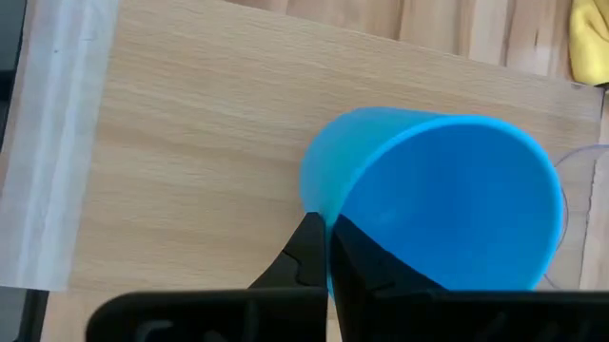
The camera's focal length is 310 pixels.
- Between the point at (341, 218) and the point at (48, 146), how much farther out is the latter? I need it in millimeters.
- about 93 millimetres
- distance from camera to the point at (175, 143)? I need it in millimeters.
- about 203 millimetres
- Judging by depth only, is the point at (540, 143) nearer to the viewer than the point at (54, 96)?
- nope
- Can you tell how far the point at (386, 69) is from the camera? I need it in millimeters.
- about 226 millimetres
